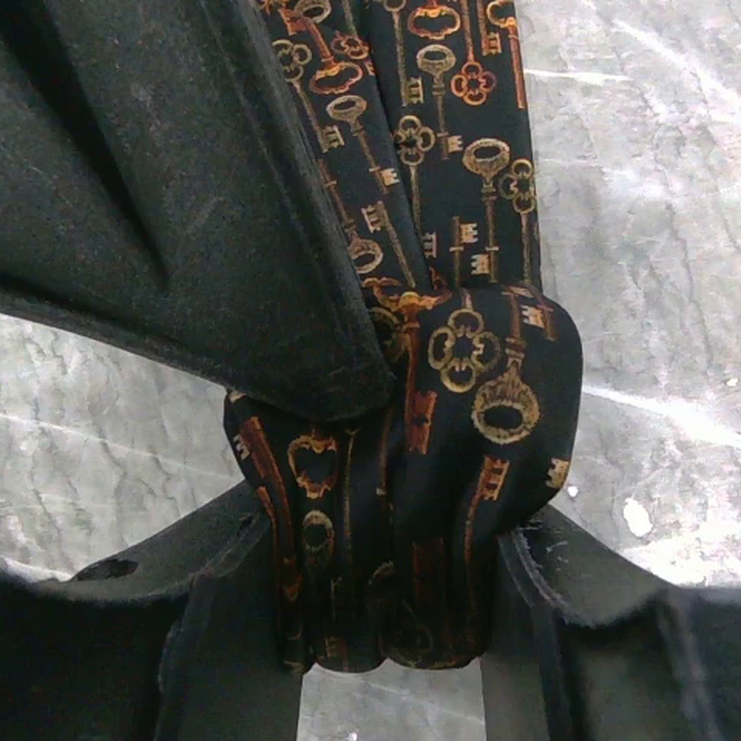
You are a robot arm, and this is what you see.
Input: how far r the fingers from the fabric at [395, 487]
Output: 48 millimetres
